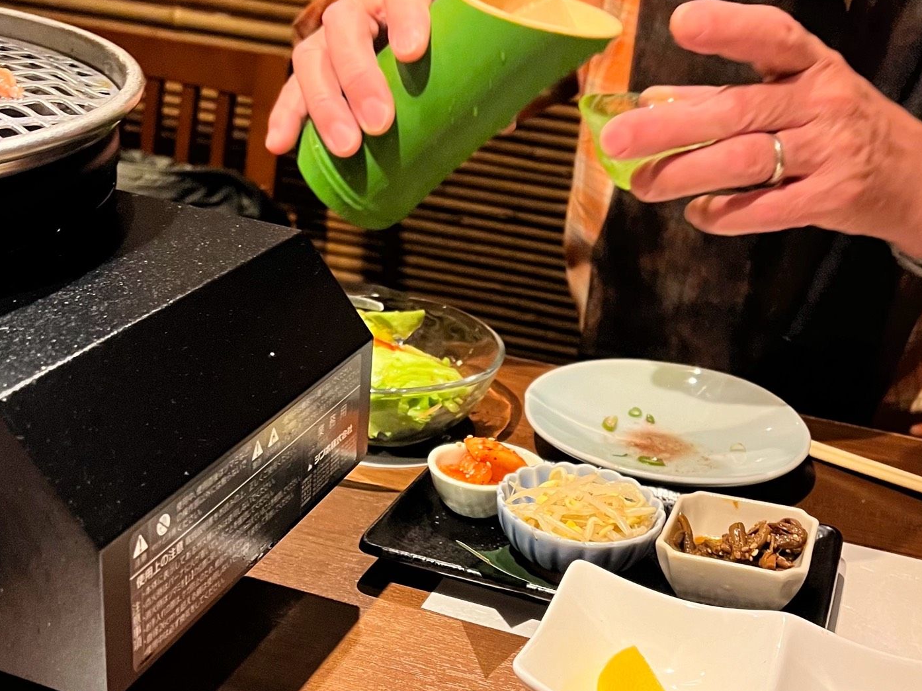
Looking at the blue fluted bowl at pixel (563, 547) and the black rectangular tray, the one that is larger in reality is the black rectangular tray.
